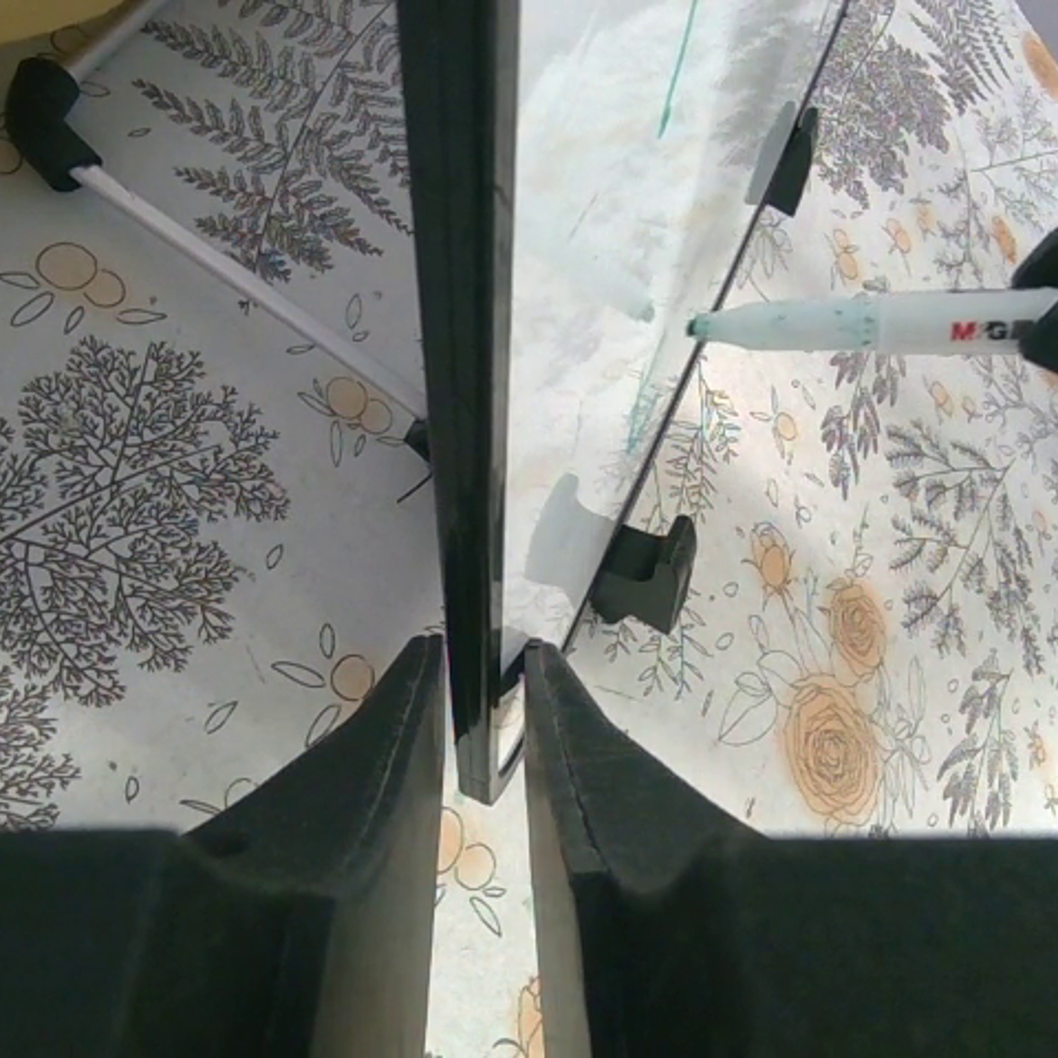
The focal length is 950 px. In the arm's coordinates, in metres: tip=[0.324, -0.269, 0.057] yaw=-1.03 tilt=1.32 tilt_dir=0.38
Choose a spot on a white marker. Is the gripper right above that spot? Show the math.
White marker: pixel (933, 320)
Going straight down, the gripper lands at: (354, 716)
Gap right in the picture ≈ 0.047 m
Gap up in the picture ≈ 0.049 m
Picture right, in the arm's axes = (cos(yaw), sin(yaw)) = (cos(-1.03), sin(-1.03)) = (0.515, -0.857)
Picture up, in the arm's axes = (-sin(yaw), cos(yaw)) = (0.857, 0.515)
Move = gap right × picture right + gap up × picture up = 0.047 × (0.515, -0.857) + 0.049 × (0.857, 0.515) = (0.066, -0.015) m
New position = tip + move = (0.324, -0.269) + (0.066, -0.015) = (0.390, -0.284) m
Distance to move = √(0.066² + (-0.015)²) = 0.068 m
Lined up (within 0.02 m)? 0.068 ≥ 0.02, so no
